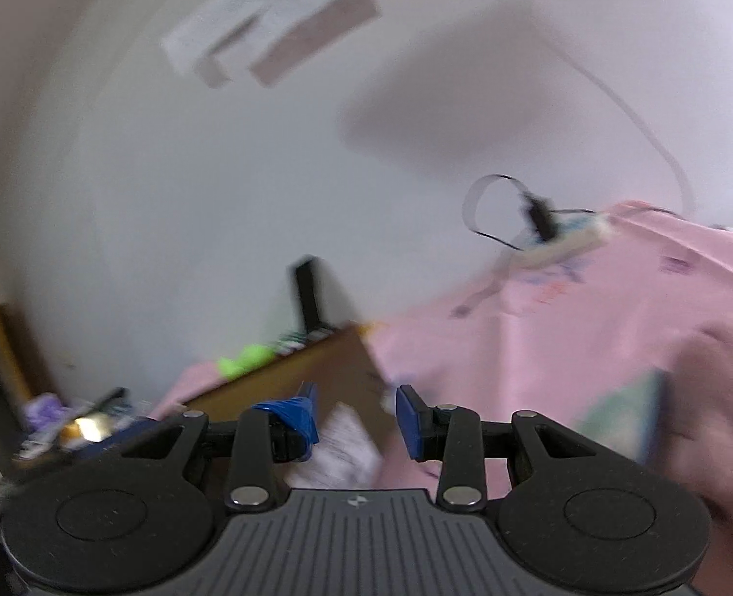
How far is the spot at (100, 384) away from the box near (331, 360)?
(A) 296.0 cm
(B) 147.6 cm
(C) 1189.9 cm
(D) 593.5 cm
B
How far is the spot at (73, 264) away from the spot at (308, 186)?
(A) 807.9 cm
(B) 410.1 cm
(C) 105.7 cm
(D) 208.2 cm
C
How far is the spot at (418, 546) away from the spot at (201, 128)?
(A) 33.6 cm
(B) 94.6 cm
(C) 56.4 cm
(D) 20.0 cm
B
How far is the spot at (430, 445) away from the spot at (161, 221)?
(A) 369.6 cm
(B) 100.9 cm
(C) 52.7 cm
(D) 193.1 cm
B
